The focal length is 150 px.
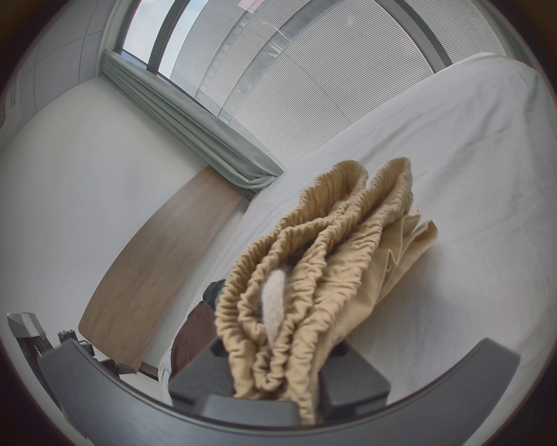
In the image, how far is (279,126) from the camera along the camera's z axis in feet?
3.08

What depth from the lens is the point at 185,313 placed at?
701mm

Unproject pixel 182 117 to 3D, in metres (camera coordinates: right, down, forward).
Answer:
(-0.720, -0.787, 0.864)

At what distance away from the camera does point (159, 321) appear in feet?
1.89

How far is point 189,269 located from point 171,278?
11.9cm

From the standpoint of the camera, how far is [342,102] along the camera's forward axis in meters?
0.70

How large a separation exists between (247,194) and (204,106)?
834 mm

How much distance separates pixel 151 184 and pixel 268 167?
2.824 feet

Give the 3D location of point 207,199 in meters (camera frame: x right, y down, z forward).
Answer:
(-0.512, -0.174, 1.020)

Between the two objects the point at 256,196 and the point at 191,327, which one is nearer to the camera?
the point at 191,327

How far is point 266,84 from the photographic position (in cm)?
75.6

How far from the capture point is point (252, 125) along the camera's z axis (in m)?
1.00

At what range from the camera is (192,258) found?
2.708 ft

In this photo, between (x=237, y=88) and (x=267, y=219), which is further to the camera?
(x=237, y=88)

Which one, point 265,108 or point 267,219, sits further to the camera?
point 265,108

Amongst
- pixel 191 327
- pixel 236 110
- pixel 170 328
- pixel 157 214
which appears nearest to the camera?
pixel 191 327

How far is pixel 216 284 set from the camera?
0.45 meters

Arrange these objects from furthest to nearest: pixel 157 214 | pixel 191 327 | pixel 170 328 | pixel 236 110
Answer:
1. pixel 236 110
2. pixel 157 214
3. pixel 170 328
4. pixel 191 327

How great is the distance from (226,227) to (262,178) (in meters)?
0.46

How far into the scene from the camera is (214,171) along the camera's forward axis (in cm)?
113.3

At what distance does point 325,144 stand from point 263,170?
0.50 m

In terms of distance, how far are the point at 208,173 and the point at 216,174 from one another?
0.237 feet

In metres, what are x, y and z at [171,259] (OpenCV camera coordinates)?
(-0.613, 0.207, 0.745)
